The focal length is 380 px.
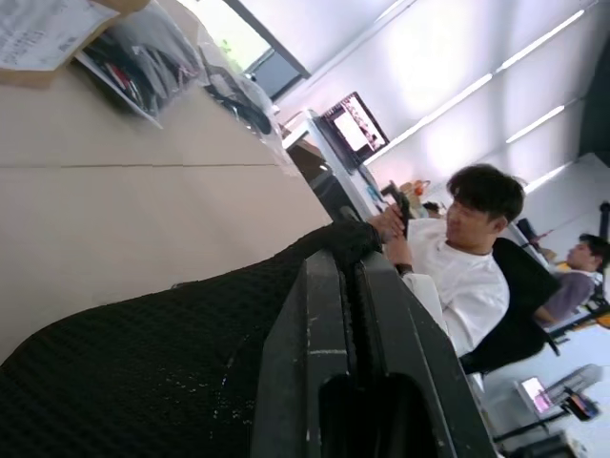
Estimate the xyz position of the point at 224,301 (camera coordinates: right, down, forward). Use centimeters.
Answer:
(-2.2, 2.0, 10.6)

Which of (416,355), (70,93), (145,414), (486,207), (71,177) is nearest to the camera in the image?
(416,355)

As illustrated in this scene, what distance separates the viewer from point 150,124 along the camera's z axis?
0.372m

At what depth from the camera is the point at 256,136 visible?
2.097 ft

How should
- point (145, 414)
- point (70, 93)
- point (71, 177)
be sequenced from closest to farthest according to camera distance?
point (145, 414)
point (71, 177)
point (70, 93)

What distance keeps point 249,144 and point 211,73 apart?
0.122 m

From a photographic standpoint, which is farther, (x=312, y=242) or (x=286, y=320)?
(x=312, y=242)

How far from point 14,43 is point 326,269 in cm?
25.4

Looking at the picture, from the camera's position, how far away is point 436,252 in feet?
3.614

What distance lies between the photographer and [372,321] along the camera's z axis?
0.222 ft

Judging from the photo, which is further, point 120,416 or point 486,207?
point 486,207

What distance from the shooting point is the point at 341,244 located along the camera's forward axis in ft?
0.314

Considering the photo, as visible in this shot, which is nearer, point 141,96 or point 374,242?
point 374,242

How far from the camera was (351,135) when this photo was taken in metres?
1.703

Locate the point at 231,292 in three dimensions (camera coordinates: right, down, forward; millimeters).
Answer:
(-21, 17, 107)

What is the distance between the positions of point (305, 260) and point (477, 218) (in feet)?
3.370

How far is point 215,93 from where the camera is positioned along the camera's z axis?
562 mm

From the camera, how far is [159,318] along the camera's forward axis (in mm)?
114

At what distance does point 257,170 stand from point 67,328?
17.44 inches

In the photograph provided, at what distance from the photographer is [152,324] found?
0.113 metres

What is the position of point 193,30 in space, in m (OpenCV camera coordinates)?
(-0.188, -0.345, 0.638)

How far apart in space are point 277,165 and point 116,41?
1.184 feet

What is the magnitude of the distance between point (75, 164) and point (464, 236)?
99.6cm
